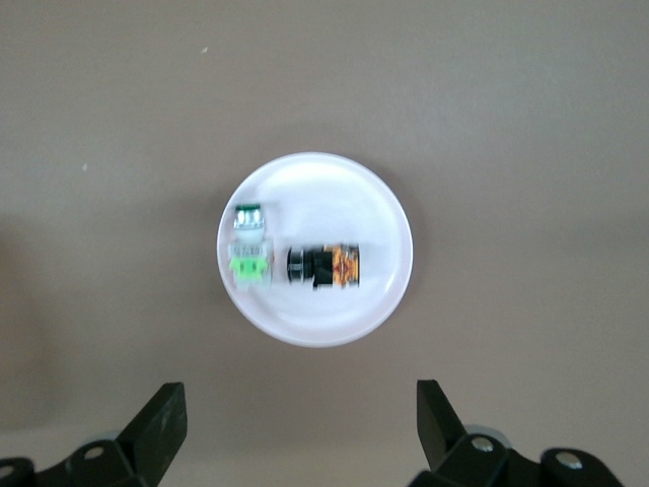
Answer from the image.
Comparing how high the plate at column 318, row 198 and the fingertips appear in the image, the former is higher.
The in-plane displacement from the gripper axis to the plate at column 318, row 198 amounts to 0.5 cm right and 7.9 cm up.
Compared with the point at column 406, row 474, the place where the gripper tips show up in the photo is higher.
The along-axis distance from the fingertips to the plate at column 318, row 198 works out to 21.9 cm.
